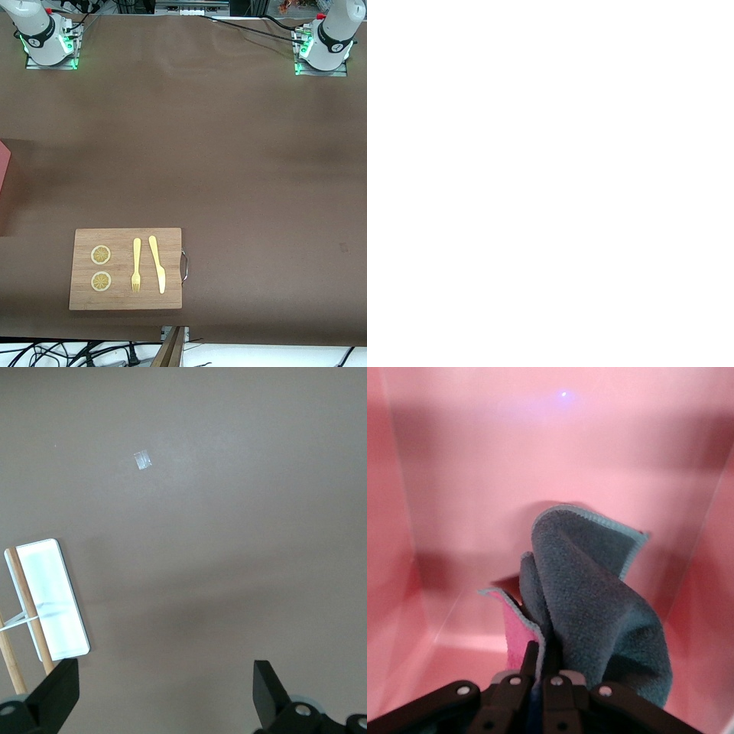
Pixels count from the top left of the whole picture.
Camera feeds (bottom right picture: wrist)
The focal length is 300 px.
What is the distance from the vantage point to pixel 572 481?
7.92 inches

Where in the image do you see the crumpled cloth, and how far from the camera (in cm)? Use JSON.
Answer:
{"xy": [586, 611], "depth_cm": 14.3}

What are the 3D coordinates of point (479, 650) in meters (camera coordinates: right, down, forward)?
(-0.069, 0.097, 0.291)

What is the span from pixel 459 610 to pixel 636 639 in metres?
0.168

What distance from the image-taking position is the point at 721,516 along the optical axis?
0.192m

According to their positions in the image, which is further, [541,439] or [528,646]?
[541,439]

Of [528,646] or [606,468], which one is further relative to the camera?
[606,468]

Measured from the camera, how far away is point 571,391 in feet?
0.570

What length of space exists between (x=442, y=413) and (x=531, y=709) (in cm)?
17.2

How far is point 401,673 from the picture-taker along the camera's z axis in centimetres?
24.5

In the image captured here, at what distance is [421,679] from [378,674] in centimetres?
5.7

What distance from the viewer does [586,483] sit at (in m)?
0.201

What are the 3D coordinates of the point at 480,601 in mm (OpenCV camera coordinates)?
(-60, 44, 259)

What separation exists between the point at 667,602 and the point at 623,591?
0.113m

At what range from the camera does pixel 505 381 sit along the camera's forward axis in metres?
0.174

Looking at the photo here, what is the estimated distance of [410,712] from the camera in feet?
0.327

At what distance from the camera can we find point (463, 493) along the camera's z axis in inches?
8.27
